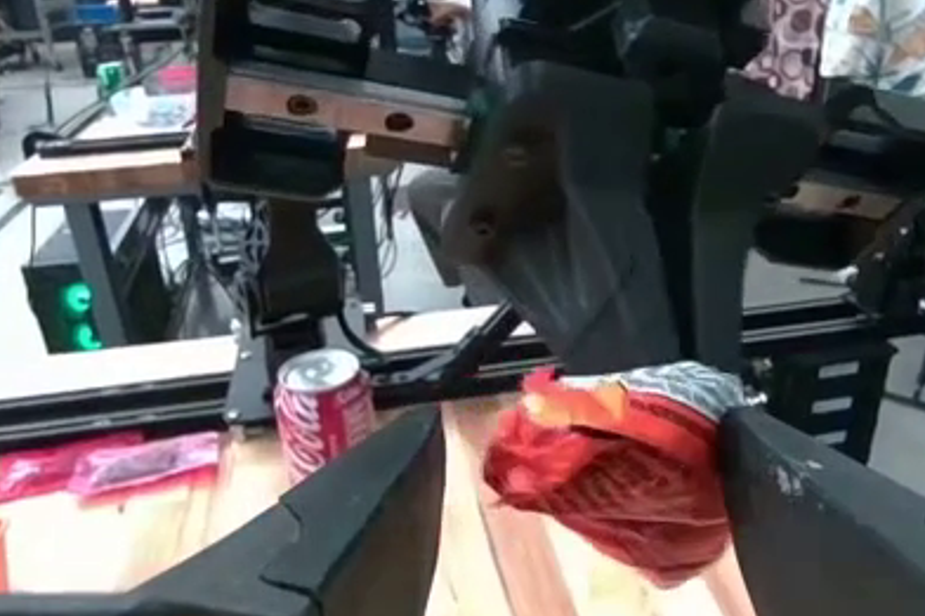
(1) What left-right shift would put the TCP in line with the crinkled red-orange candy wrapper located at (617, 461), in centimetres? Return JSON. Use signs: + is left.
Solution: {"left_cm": -0.4}
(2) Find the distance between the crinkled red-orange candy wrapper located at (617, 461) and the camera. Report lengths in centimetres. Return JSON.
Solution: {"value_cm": 11.4}
